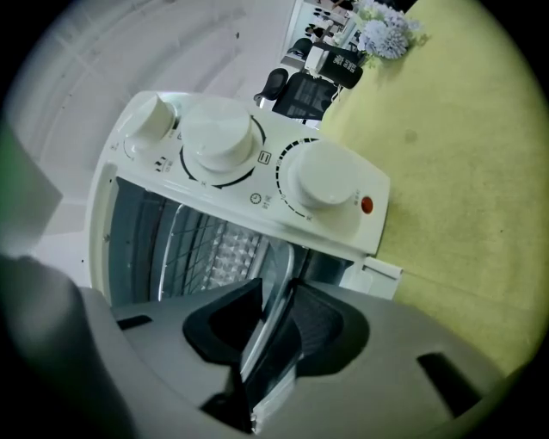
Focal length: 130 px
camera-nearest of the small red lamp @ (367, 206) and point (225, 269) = small red lamp @ (367, 206)
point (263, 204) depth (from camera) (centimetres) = 7.3
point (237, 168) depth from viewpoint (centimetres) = 7.0
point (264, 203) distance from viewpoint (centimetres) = 7.3
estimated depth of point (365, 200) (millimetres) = 83
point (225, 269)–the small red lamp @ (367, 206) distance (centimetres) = 33.9
